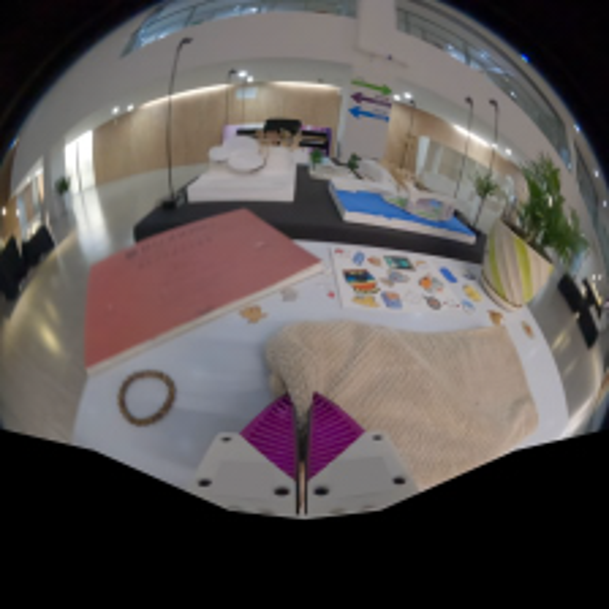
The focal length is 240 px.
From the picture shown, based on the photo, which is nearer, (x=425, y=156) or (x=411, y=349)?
(x=411, y=349)

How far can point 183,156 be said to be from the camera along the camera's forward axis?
4.101m

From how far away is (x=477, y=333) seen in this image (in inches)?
10.85

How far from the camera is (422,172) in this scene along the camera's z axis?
4.643m

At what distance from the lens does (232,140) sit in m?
0.641

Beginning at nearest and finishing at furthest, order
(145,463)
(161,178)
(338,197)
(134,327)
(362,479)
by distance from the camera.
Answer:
(362,479) → (145,463) → (134,327) → (338,197) → (161,178)

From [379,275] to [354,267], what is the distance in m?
0.043

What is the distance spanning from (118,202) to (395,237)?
4.301m

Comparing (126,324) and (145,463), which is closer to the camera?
(145,463)

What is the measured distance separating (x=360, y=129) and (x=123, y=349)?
3503 mm

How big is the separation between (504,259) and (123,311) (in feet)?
2.059

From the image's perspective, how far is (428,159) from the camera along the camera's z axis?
4383 mm

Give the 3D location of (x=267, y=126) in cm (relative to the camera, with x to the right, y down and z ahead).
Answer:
(-54.7, -261.2, 275.2)

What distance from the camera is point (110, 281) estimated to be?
29.3cm

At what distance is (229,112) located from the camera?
361.7cm

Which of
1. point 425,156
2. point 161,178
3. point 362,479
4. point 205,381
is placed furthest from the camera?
point 425,156

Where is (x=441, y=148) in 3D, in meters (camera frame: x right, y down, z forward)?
(3.353, -3.807, 4.111)

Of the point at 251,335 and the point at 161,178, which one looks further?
the point at 161,178

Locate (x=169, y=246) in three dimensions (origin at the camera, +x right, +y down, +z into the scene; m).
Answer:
(-0.244, -0.104, 0.372)

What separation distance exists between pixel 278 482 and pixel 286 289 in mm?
277

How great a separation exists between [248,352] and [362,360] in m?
0.122

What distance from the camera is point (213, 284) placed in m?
0.312

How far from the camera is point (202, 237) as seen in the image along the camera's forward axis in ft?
1.306
